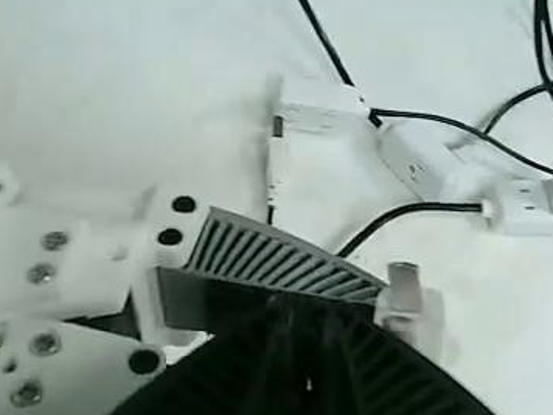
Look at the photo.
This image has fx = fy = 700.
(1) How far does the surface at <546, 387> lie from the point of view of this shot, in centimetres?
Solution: 36.5
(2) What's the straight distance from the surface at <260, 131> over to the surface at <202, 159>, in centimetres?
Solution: 3.9
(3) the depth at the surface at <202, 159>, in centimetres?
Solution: 40.2
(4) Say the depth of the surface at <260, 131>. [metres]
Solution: 0.417
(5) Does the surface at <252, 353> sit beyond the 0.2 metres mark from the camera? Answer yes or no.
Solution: no
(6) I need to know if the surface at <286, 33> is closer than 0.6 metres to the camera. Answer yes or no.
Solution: yes
